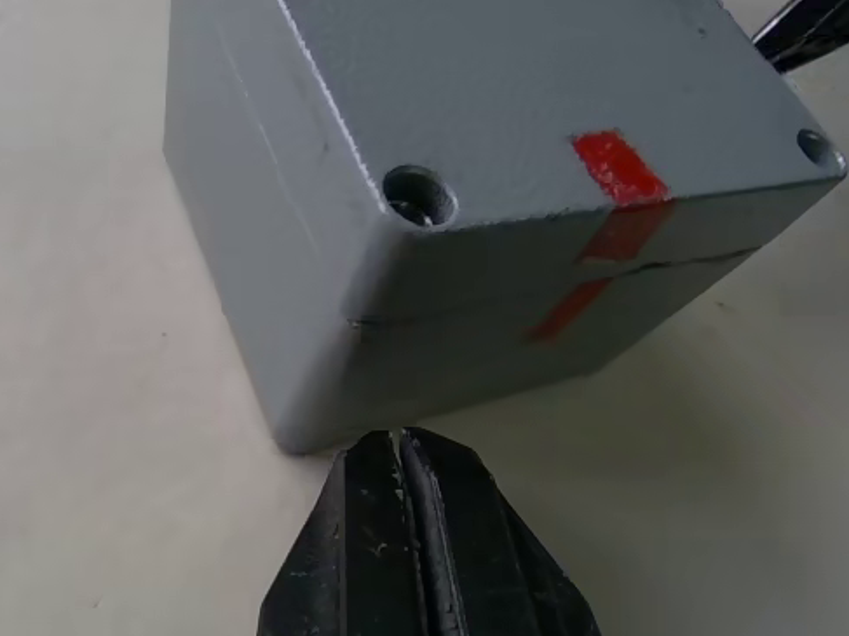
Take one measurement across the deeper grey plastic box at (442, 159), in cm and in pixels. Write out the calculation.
Real span ≈ 9.2 cm
Opposite edges: (196, 229), (770, 68)
Span in the image = √((770 - 196)² + (229 - 68)²) = 596 px
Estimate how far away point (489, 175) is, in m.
0.070
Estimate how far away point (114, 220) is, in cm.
12.8
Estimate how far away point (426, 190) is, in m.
0.068
